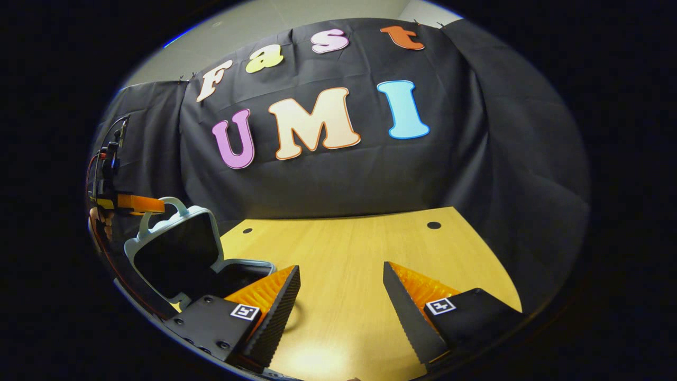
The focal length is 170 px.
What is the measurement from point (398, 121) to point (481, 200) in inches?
24.33

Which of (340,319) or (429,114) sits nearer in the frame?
(340,319)

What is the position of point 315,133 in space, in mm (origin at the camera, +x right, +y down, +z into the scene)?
(-96, -280, 629)

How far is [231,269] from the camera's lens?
39.8 centimetres

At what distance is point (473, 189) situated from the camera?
2.060ft

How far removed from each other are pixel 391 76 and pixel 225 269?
1032 mm

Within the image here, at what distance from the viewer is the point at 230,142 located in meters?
0.634

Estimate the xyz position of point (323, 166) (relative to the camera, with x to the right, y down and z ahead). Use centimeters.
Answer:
(-6.6, -13.1, 67.7)

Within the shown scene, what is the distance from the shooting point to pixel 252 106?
589mm

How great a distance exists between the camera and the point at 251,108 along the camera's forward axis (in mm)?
591

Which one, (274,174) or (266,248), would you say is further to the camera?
(274,174)

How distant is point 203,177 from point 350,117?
0.871m

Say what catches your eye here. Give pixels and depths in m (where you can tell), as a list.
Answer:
- handle (173, 201)
- yellow wooden table (365, 248): 0.500 m

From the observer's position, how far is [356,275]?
15.30 inches

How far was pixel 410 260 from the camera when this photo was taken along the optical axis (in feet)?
1.342

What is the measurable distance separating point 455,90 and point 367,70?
0.419 metres

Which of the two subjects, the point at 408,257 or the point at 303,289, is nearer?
the point at 303,289

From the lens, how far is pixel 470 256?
341 mm
